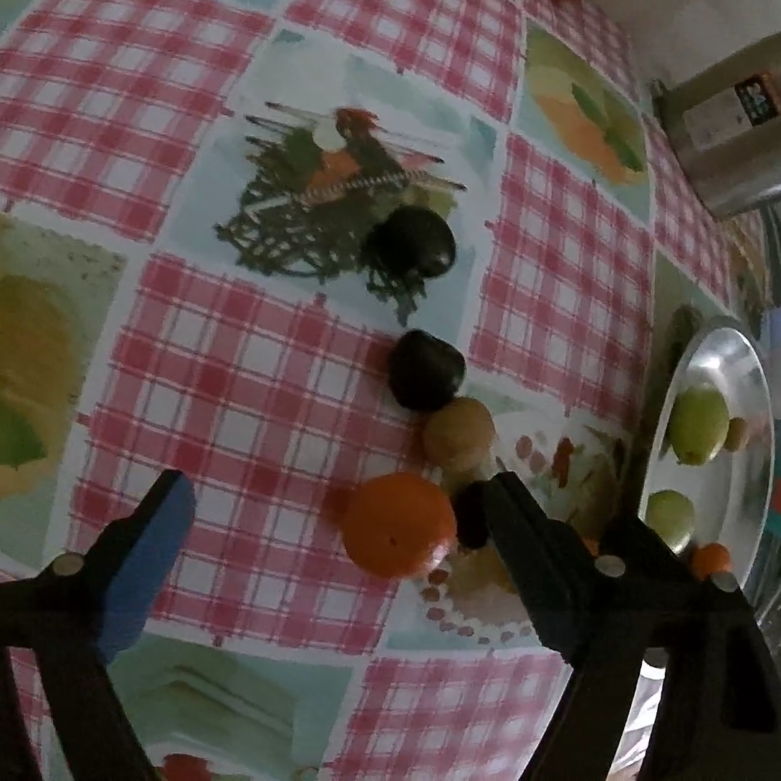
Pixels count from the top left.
The span of the brown fruit located at (458, 436) from edge to edge is 2.6 cm.
In the real scene, the brown fruit located at (458, 436) and the dark fruit located at (426, 368) are separated by 2.5 cm, point to point.
The width of the dark fruit located at (426, 368) is 2.6 cm.
